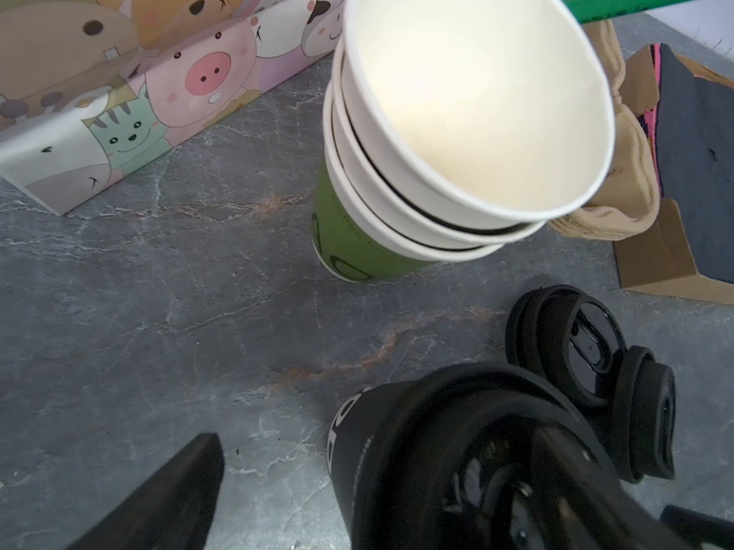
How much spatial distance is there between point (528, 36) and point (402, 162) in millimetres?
75

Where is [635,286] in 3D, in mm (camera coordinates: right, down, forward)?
(234, 9, 290)

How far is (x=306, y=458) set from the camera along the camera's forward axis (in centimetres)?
18.8

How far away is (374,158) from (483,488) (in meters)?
0.085

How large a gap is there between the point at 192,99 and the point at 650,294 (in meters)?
0.398

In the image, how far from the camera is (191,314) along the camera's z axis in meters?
0.184

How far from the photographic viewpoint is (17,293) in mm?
161

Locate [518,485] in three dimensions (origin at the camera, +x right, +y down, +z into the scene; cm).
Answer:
(4.0, 5.1, 8.8)

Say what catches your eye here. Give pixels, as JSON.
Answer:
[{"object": "cup", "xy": [426, 449]}]

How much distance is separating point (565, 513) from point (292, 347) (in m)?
0.149

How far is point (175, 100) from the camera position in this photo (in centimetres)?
16.7

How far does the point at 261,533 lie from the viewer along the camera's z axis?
0.174 meters

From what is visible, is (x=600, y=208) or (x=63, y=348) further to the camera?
(x=600, y=208)

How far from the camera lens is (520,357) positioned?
23.8cm

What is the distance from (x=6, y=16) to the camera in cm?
9.2

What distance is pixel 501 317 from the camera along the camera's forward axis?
0.252m

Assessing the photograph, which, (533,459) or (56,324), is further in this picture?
(56,324)

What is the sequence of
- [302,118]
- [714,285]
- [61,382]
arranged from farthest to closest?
[714,285]
[302,118]
[61,382]
